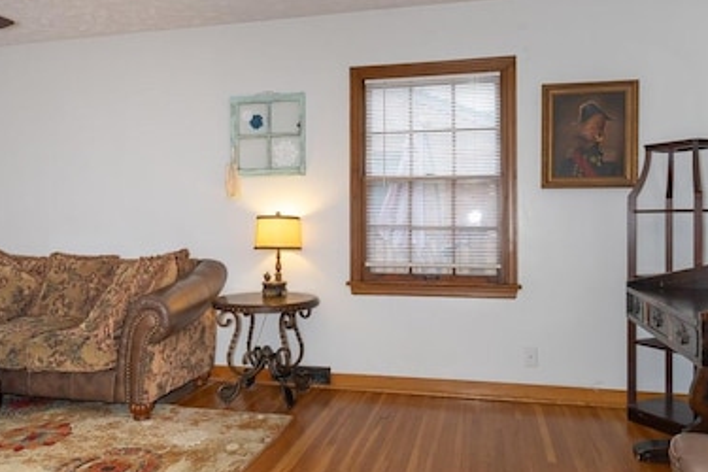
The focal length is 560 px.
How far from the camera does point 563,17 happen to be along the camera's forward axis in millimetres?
3562

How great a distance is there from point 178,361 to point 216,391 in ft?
1.32

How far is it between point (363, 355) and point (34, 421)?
2.04m

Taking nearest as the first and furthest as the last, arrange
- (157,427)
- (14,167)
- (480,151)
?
(157,427), (480,151), (14,167)

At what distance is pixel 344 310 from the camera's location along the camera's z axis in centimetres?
388

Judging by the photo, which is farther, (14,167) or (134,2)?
(14,167)

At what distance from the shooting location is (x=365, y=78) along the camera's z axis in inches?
150

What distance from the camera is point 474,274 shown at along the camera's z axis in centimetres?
375

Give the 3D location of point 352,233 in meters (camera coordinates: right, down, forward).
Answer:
(-0.02, -0.02, 3.85)

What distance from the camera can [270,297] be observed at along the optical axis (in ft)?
11.7

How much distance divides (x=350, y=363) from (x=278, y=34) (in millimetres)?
2382

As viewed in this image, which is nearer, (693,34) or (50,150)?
(693,34)

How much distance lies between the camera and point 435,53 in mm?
3727

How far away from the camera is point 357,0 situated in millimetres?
3617

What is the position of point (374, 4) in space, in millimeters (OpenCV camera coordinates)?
(130, -1549, 3689)

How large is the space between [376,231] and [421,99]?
3.13ft

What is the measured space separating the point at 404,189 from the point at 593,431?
182cm

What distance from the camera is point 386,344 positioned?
382 cm

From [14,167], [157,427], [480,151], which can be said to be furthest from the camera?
[14,167]

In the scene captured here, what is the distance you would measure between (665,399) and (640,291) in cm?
105

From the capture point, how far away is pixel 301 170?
12.9 feet

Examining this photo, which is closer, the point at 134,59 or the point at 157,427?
the point at 157,427

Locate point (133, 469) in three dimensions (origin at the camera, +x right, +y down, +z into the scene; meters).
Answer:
(-1.01, 1.06, 2.50)
